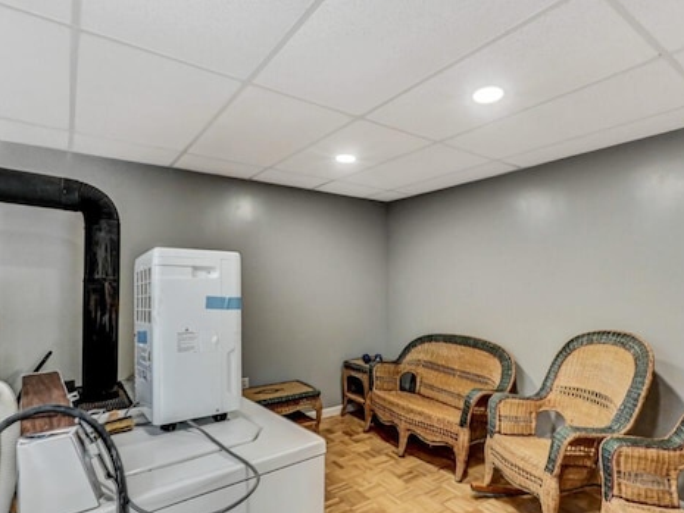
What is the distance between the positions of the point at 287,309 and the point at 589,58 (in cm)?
307

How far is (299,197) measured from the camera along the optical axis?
3.98 meters

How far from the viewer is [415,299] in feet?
13.7

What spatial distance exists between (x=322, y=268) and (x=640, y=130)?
2843mm

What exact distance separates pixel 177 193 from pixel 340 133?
5.40 feet

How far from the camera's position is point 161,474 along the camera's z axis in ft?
3.86

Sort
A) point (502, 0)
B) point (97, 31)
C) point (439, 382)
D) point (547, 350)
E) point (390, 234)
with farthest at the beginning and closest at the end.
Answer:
point (390, 234), point (439, 382), point (547, 350), point (97, 31), point (502, 0)

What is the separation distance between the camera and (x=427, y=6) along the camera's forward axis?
128 centimetres

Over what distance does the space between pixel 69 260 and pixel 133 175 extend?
755 millimetres

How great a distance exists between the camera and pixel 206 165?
10.6 feet

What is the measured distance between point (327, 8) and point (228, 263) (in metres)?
0.99

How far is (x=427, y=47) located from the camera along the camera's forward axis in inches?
59.1

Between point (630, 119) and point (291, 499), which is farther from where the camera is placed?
point (630, 119)

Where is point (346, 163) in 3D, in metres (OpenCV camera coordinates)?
(0.05, -0.70, 3.05)

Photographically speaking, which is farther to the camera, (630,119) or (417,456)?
(417,456)

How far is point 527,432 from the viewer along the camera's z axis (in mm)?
2522

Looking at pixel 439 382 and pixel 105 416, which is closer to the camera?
pixel 105 416

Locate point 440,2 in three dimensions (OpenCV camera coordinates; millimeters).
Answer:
(317, -807, 1262)

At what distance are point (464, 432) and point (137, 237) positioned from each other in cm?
283

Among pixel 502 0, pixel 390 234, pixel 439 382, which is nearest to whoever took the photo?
pixel 502 0

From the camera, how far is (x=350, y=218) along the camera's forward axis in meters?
4.31

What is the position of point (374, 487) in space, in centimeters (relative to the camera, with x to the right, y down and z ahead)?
(23, 158, 267)

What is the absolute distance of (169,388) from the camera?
152 cm
